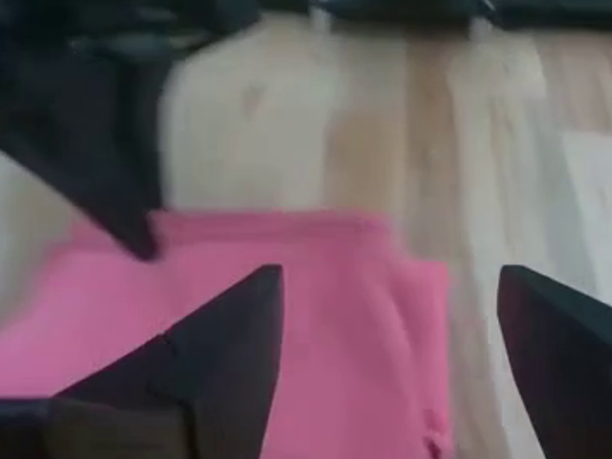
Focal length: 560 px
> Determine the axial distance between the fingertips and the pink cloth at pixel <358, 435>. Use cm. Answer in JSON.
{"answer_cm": 5.1}
